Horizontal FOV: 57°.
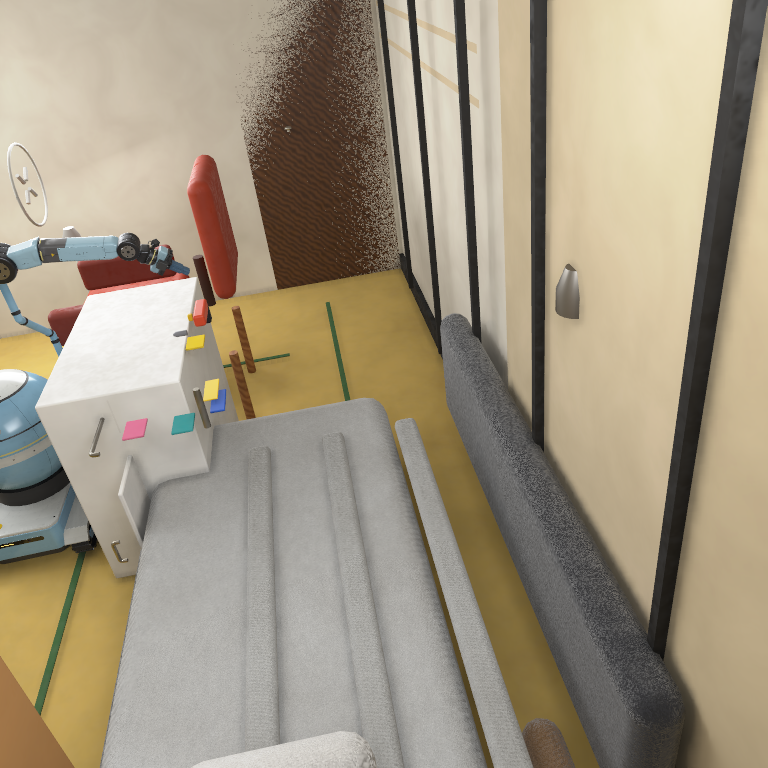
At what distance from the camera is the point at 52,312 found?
10.915 ft

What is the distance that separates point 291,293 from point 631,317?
396.4 cm

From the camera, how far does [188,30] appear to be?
429.3 centimetres

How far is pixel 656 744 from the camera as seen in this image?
1520mm

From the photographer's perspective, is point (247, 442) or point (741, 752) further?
point (247, 442)

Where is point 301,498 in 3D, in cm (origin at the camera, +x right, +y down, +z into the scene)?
(-30.2, 42.0, 256.4)

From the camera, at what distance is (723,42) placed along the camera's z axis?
992mm

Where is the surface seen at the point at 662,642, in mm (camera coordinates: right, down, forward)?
(631, 585, 1584)

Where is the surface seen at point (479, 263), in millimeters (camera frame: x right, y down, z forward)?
(398, -502, 2912)

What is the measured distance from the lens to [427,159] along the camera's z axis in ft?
10.944

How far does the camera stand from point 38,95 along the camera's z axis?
4.351 m

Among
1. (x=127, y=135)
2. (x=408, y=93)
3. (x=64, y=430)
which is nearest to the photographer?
(x=64, y=430)

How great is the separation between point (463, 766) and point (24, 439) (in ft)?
7.246

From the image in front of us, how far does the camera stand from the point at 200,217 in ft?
11.490

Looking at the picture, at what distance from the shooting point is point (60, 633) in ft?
9.055

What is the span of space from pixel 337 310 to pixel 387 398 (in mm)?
1199

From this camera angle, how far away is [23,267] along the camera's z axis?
98.42 inches

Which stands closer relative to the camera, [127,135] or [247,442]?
[247,442]

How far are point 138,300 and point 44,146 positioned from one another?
81.24 inches

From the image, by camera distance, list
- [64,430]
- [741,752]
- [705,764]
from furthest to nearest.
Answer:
1. [64,430]
2. [705,764]
3. [741,752]

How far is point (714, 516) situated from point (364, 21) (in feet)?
13.467

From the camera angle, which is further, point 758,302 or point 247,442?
point 247,442

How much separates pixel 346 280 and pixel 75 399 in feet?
9.853
